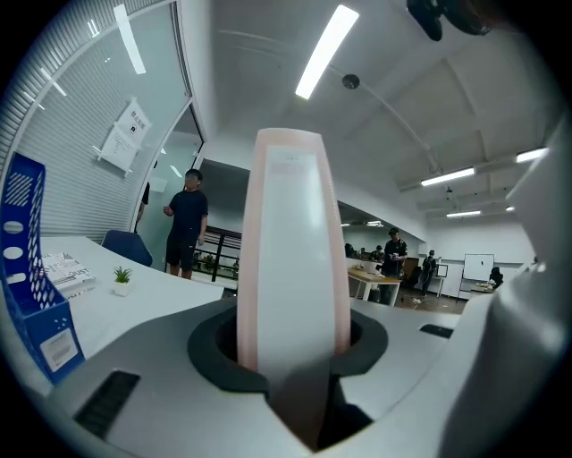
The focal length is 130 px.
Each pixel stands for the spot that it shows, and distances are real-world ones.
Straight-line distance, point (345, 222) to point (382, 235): one hundred seventy-one centimetres.
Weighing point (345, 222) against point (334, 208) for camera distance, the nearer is point (334, 208).
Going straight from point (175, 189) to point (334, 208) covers two hundred twenty-two centimetres.
